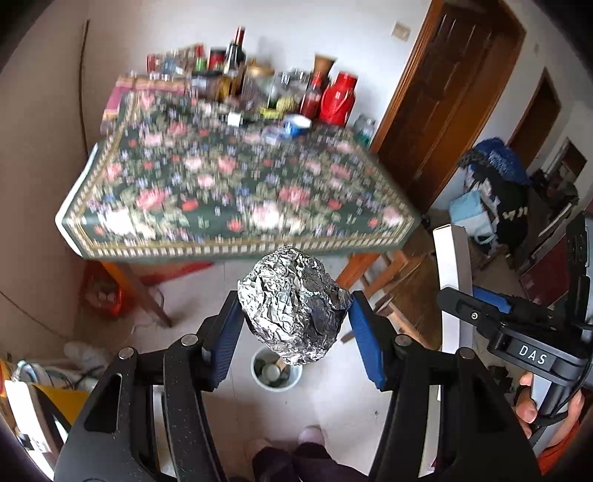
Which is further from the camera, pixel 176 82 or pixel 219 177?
pixel 176 82

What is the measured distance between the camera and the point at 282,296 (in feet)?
0.305

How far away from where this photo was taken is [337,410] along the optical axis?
746 mm

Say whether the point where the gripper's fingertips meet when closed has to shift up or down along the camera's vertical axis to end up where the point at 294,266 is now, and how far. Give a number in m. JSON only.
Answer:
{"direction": "up", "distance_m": 0.022}

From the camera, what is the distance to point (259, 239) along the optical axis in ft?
1.248

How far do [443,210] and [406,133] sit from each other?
0.720 meters

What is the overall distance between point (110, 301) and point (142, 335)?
19.6 centimetres

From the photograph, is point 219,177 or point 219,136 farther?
point 219,136

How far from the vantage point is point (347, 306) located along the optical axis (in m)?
0.104

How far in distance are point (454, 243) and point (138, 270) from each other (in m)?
0.931

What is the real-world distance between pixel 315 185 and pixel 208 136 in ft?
0.909

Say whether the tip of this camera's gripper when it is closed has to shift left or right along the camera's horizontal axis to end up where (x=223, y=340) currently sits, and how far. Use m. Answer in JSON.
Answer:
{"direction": "left", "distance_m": 0.027}

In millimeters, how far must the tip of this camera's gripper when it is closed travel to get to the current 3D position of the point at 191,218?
252

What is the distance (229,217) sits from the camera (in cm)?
33.6

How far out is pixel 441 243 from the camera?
14.6 centimetres

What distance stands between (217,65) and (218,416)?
1.238 metres

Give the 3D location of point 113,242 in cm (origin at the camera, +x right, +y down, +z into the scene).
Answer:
(-31.5, 0.6, 29.8)

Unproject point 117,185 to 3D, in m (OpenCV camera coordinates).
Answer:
(-0.324, -0.097, 0.310)

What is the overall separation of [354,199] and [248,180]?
20.4 cm

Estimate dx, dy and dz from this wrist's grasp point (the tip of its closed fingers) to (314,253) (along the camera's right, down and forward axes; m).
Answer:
(0.036, -0.006, 0.320)

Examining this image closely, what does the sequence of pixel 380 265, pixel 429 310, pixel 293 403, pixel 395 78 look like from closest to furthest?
pixel 429 310
pixel 293 403
pixel 395 78
pixel 380 265

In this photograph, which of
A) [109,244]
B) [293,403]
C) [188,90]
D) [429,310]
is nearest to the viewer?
[109,244]

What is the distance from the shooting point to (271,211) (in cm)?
35.7

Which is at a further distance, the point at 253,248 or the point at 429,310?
the point at 429,310

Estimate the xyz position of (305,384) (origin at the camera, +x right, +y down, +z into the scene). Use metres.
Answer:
(0.037, 0.595, 0.795)

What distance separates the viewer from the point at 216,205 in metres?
0.339

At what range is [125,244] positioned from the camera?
312 mm
